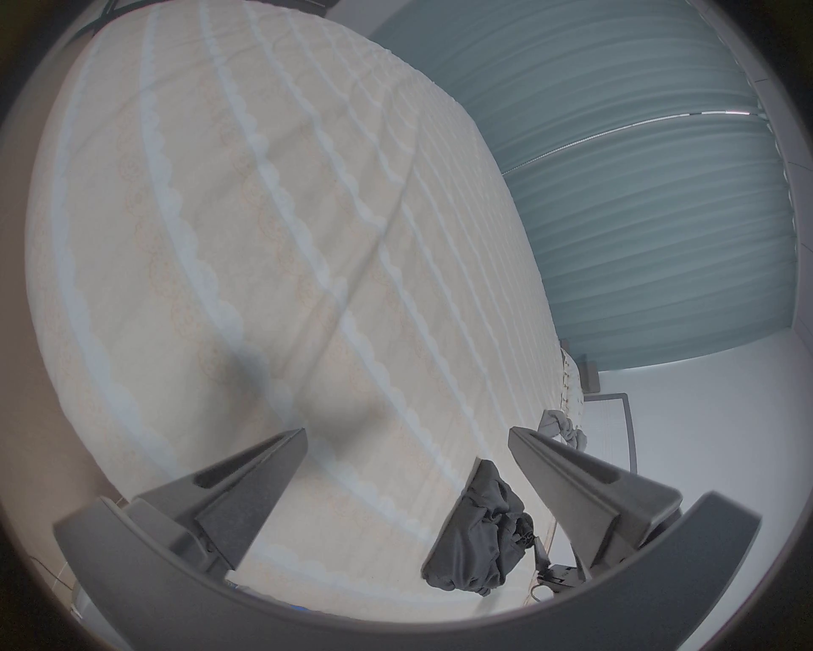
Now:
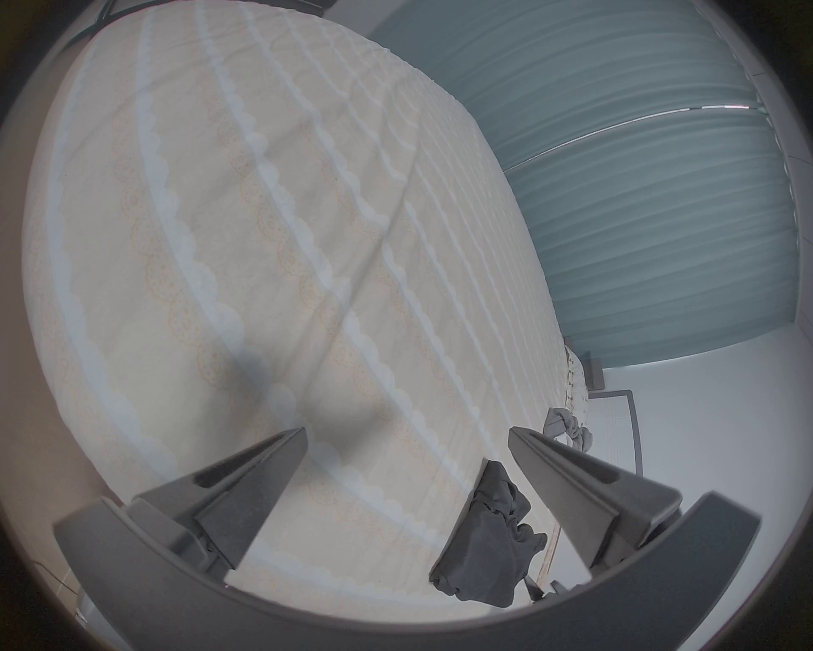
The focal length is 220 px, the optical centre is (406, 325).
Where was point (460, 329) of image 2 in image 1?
[455, 330]
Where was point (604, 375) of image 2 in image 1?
[599, 378]
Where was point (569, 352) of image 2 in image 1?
[565, 355]
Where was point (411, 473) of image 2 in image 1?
[405, 470]
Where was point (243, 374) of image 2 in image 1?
[242, 369]
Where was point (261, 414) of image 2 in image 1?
[259, 408]
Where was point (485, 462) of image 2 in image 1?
[478, 461]
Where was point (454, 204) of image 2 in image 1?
[452, 206]
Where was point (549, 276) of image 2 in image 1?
[546, 279]
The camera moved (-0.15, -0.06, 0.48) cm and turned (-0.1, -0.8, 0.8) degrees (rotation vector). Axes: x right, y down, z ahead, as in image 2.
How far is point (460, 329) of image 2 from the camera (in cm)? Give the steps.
Same point in image 1: (455, 330)
Lens distortion: small
Corrected for the turn = (455, 330) rotated by (0.1, 0.8, -0.8) degrees = (458, 329)
Disparity in x = 458 - 460 = -2 px, too small to triangulate
Depth by eye: about 27.7 cm
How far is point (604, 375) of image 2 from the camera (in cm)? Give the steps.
Same point in image 1: (599, 378)
Lens distortion: too large to triangulate
Depth by eye: about 138.2 cm
